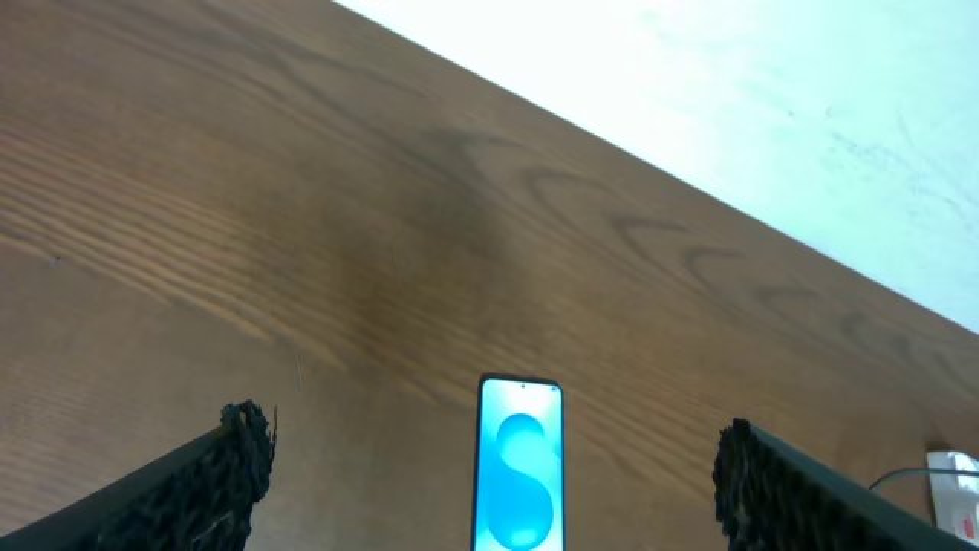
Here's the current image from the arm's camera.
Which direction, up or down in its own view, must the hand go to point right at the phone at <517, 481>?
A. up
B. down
B
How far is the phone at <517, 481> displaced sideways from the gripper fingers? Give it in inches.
0.8 inches right
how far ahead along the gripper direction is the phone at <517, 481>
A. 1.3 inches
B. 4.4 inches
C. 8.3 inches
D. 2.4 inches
C
